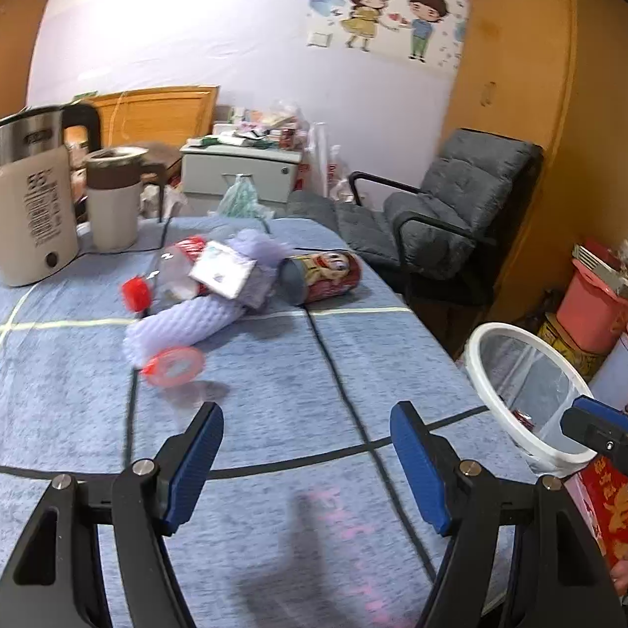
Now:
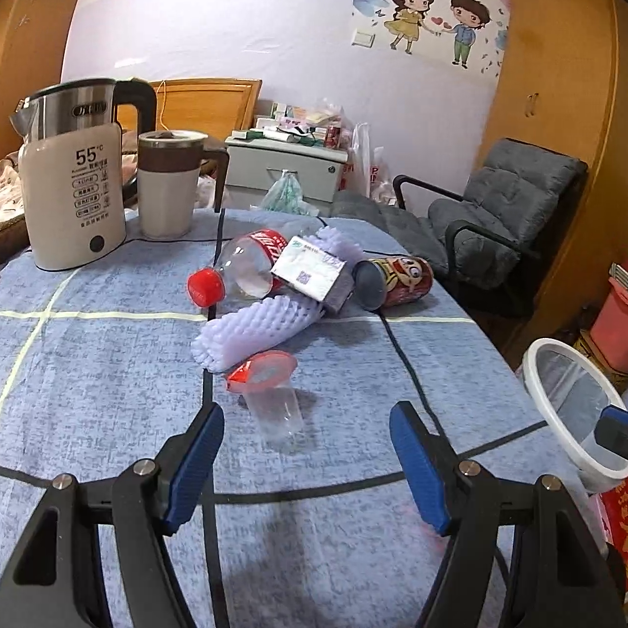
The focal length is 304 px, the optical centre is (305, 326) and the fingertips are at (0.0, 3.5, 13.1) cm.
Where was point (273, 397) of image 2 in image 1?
[191, 388]
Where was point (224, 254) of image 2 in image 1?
[158, 262]
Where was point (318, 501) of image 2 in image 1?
[222, 482]
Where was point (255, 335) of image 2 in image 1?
[172, 334]
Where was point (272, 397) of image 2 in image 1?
[189, 389]
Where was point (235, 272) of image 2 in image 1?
[168, 278]
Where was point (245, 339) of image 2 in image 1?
[162, 338]
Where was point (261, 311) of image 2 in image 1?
[179, 311]
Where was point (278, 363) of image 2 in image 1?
[190, 358]
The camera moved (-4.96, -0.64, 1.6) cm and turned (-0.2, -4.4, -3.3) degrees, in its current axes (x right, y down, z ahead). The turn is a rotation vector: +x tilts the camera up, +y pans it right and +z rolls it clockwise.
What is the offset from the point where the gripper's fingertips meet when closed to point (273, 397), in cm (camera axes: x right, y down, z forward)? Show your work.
In image 1: (191, 388)
Lens distortion: too large to triangulate
Depth ~ 19.9 cm
Right of the camera = (x - centre x) * depth / focal length = (273 - 305) * 19.9 / 304 = -2.1 cm
Down from the camera = (y - centre y) * depth / focal length = (397 - 326) * 19.9 / 304 = 4.6 cm
Offset = (right, down, depth) - fingertips = (-2.1, 4.6, 19.9) - (0.0, 3.5, 13.1) = (-2.1, 1.1, 6.8) cm
Between the fingers? no
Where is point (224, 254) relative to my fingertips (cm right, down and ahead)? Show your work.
In image 1: (158, 262)
Lens distortion: too large to triangulate
Depth ~ 25.4 cm
Right of the camera ~ -7.0 cm
Down from the camera ~ -6.3 cm
Offset = (right, down, depth) - fingertips = (-7.0, -6.3, 25.4) - (0.0, 3.5, 13.1) = (-7.0, -9.8, 12.3) cm
Between the fingers? no
